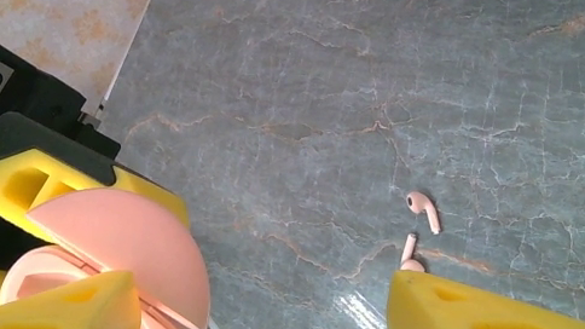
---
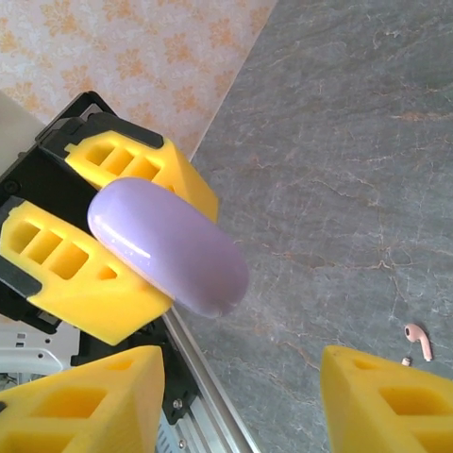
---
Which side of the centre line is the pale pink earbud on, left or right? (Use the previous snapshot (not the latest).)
right

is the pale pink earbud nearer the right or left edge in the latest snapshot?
right

